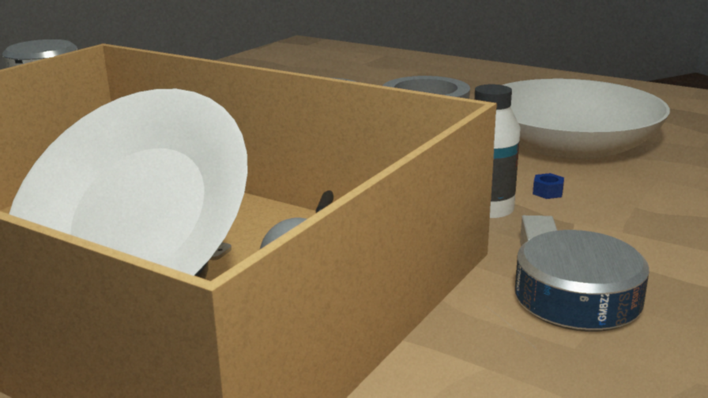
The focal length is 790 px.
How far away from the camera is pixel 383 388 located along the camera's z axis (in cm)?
45.3

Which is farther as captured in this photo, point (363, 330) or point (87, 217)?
point (87, 217)

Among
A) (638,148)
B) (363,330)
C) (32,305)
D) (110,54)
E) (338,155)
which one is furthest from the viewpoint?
(638,148)

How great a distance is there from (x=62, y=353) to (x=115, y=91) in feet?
1.328

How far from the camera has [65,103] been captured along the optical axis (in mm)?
720

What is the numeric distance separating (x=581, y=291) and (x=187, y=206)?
0.251 meters

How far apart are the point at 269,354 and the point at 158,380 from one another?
5.3cm

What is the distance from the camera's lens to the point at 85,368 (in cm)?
39.6

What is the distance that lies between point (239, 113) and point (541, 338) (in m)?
0.327

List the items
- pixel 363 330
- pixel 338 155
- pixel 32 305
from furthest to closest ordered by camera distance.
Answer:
pixel 338 155 > pixel 363 330 > pixel 32 305

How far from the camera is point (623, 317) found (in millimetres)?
499

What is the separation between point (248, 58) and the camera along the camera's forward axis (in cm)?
119.2

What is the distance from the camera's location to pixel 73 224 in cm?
51.2

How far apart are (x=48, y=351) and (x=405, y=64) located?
81.6 cm

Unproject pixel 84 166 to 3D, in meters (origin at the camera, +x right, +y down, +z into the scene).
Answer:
(-0.182, -0.022, 0.530)

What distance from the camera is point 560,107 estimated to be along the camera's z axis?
2.880ft

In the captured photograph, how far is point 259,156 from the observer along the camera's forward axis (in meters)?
0.685

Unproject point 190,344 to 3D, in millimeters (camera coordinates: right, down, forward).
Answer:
(-71, 63, 342)

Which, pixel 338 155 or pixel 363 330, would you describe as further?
pixel 338 155

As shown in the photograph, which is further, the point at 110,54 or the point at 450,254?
the point at 110,54

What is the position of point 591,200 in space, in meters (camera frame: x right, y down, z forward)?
(0.208, 0.002, 0.690)

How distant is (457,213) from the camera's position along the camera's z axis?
53.4cm

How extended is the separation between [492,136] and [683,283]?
17.1 cm
